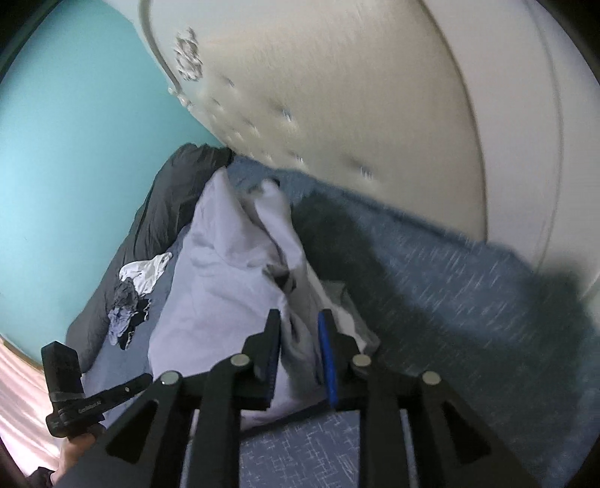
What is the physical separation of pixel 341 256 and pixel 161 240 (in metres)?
0.941

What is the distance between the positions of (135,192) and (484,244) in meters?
1.417

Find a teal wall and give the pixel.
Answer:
(75, 149)

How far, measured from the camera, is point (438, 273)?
0.557ft

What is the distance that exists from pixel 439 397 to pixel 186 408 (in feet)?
0.285

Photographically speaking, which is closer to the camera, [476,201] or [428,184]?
[476,201]

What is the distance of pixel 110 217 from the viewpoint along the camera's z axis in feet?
3.274

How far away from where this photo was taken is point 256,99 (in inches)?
11.14

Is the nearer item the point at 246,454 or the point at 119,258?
the point at 246,454

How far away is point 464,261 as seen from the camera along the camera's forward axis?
15.6 centimetres

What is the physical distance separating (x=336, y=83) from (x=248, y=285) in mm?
173

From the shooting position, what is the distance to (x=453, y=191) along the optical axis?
14.9 centimetres

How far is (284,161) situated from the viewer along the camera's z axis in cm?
48.4

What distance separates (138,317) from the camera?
75.4 cm

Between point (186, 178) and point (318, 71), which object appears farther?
point (186, 178)

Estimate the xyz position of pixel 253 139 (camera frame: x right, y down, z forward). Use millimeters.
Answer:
(-114, -304, 510)

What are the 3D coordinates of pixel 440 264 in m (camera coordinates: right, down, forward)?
(0.121, 0.002, 0.173)

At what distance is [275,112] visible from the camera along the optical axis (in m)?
0.279
